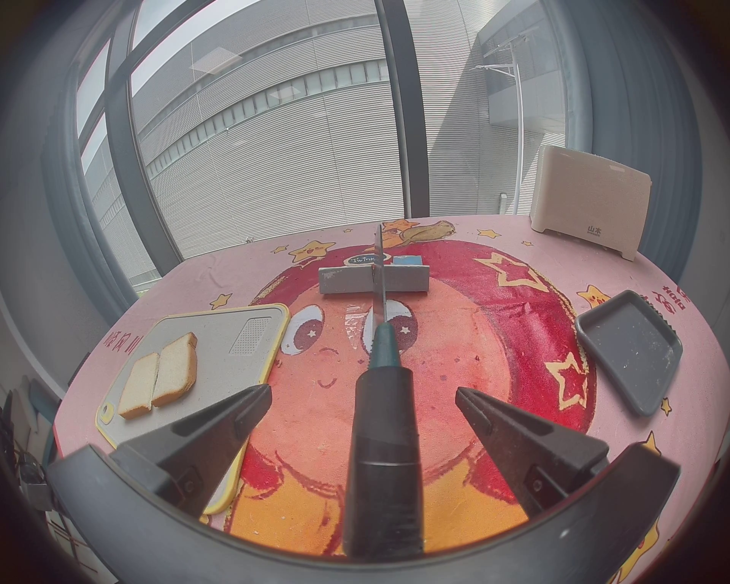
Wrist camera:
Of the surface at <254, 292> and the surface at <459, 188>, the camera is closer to the surface at <254, 292>.
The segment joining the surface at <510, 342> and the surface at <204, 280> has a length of 460 mm.
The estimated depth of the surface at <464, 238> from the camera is 286 mm.
